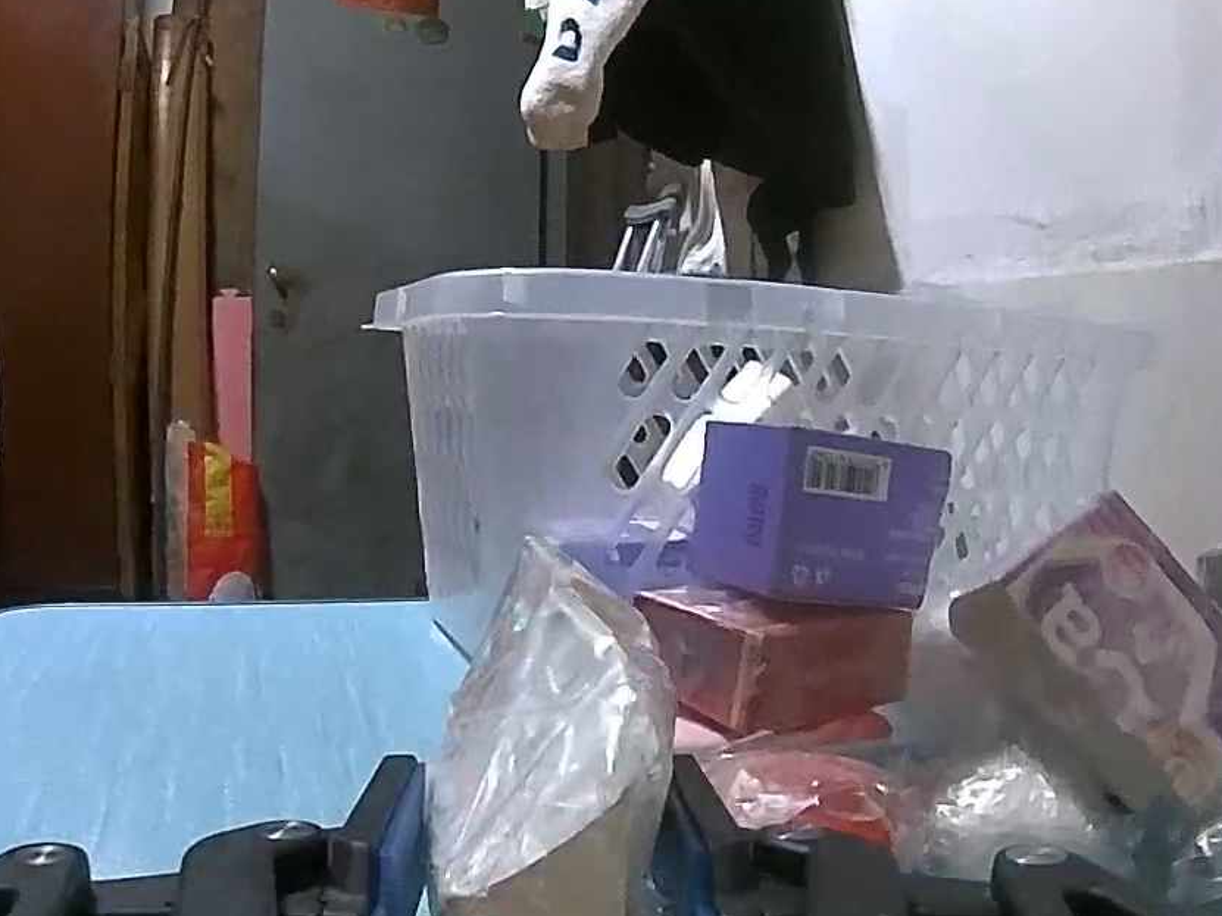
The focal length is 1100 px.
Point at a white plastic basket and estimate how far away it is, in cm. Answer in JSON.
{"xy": [537, 374], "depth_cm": 31.1}
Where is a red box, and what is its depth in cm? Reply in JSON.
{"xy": [780, 660], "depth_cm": 23.2}
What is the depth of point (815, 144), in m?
1.416
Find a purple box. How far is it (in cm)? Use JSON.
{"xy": [816, 513], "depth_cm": 24.0}
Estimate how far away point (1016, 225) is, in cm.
115.1
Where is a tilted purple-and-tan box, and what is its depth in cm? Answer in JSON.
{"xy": [1118, 653], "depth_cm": 20.7}
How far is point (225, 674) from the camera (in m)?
0.357
